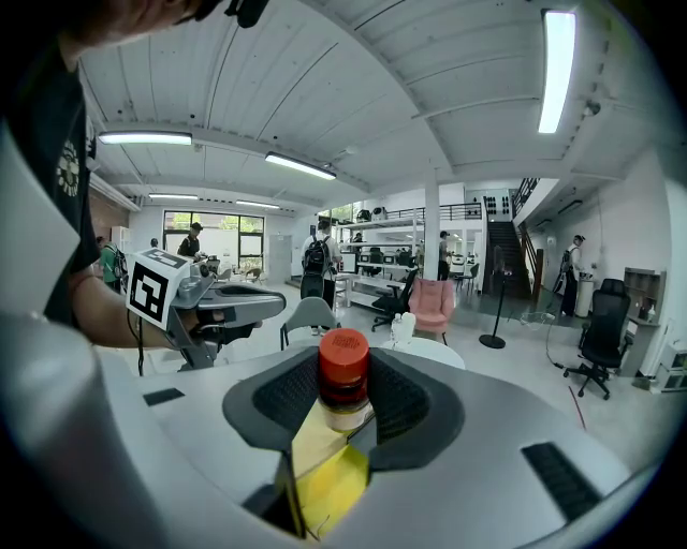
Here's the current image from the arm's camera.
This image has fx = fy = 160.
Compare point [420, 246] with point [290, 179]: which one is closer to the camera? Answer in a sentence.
For point [420, 246] versus point [290, 179], closer to the camera is point [420, 246].

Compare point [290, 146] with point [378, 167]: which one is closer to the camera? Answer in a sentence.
For point [290, 146] versus point [378, 167], closer to the camera is point [290, 146].

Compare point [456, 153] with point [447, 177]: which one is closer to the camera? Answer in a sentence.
For point [456, 153] versus point [447, 177], closer to the camera is point [456, 153].

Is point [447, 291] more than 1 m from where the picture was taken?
yes

